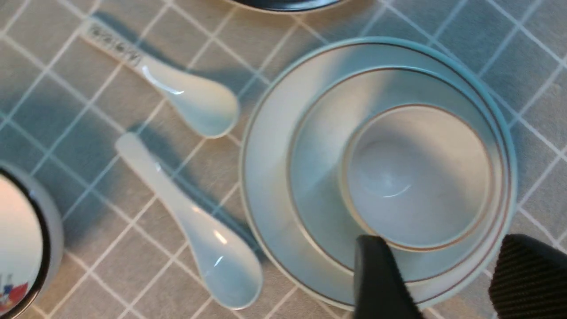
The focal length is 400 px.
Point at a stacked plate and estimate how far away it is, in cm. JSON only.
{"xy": [265, 155], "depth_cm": 26.0}
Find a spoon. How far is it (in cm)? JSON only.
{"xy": [194, 230], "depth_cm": 27.5}
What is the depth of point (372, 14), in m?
0.268
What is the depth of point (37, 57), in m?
0.270
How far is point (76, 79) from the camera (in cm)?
27.1
